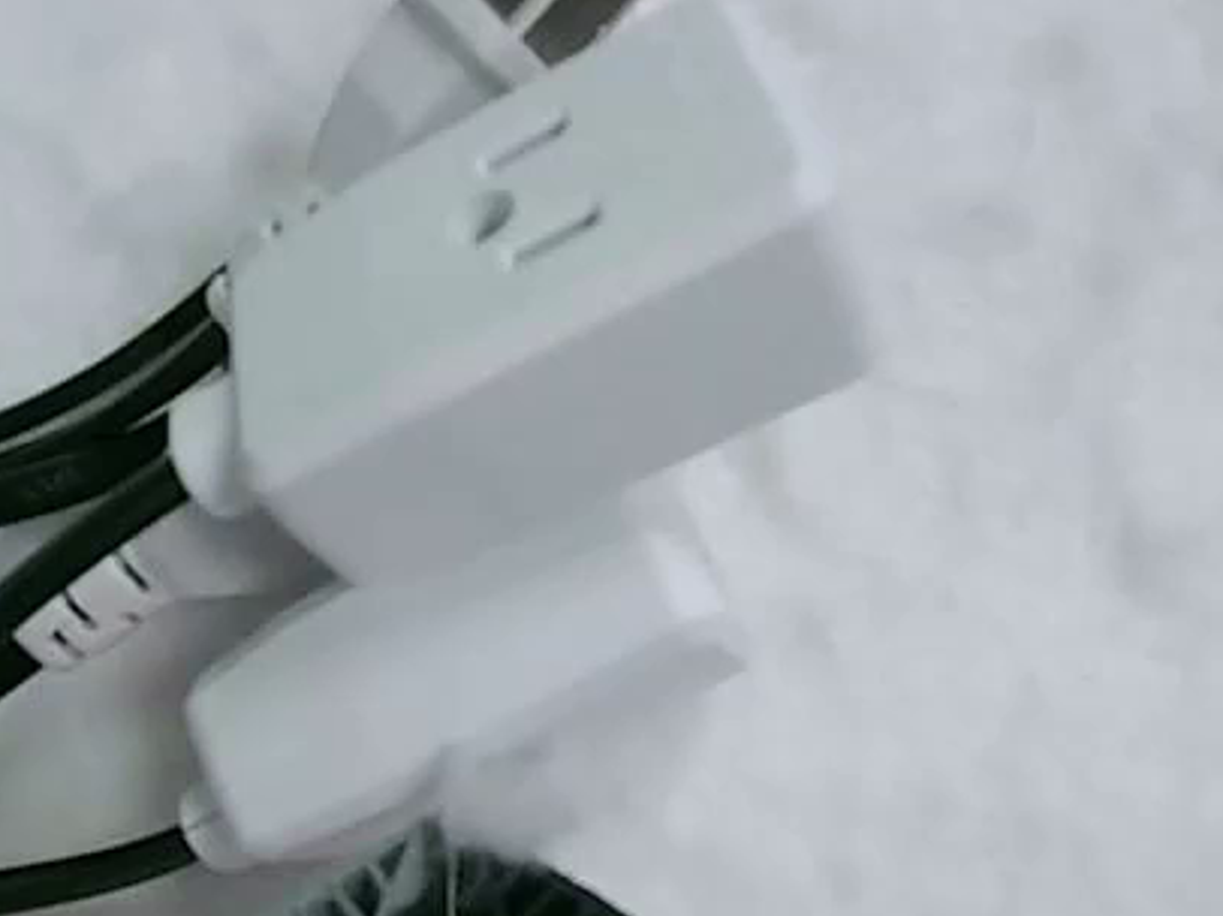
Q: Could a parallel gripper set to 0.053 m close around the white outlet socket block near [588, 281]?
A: yes
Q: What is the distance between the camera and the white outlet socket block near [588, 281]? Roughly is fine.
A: Depth: 10 cm.
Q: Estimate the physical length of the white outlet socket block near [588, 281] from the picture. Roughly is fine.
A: That's around 5 cm.
